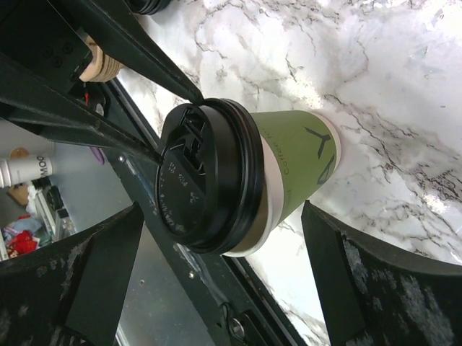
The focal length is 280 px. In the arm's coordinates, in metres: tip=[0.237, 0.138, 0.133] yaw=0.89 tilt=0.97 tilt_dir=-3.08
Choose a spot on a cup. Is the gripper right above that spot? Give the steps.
Cup: pixel (238, 169)
Spot straight below the gripper: (221, 211)
Offset right in the picture ≈ 0.017 m
Offset up in the picture ≈ 0.025 m
Picture right, in the arm's axes = (cos(yaw), sin(yaw)) = (cos(0.89), sin(0.89)) = (0.629, 0.777)
Picture up, in the arm's axes = (-sin(yaw), cos(yaw)) = (-0.777, 0.629)
Move = offset right × picture right + offset up × picture up = 0.017 × (0.629, 0.777) + 0.025 × (-0.777, 0.629) = (-0.009, 0.029) m
Goal = tip + move = (0.237, 0.138) + (-0.009, 0.029) = (0.228, 0.167) m
Length of the move = √((-0.009)² + 0.029²) = 0.030 m
Lined up (within 0.02 m)? 0.030 ≥ 0.02, so no
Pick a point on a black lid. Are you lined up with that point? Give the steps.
Black lid: pixel (211, 176)
Spot straight below the gripper: (221, 211)
Offset right in the picture ≈ 0.010 m, after correcting for the viewing angle (in raw pixels, the point is left of the landing spot)
Offset up in the picture ≈ 0.023 m
Picture right, in the arm's axes = (cos(yaw), sin(yaw)) = (cos(0.89), sin(0.89)) = (0.629, 0.777)
Picture up, in the arm's axes = (-sin(yaw), cos(yaw)) = (-0.777, 0.629)
Move = offset right × picture right + offset up × picture up = 0.010 × (0.629, 0.777) + 0.023 × (-0.777, 0.629) = (-0.012, 0.022) m
Goal = tip + move = (0.237, 0.138) + (-0.012, 0.022) = (0.225, 0.160) m
Length of the move = √((-0.012)² + 0.022²) = 0.025 m
Lined up (within 0.02 m)? 0.025 ≥ 0.02, so no
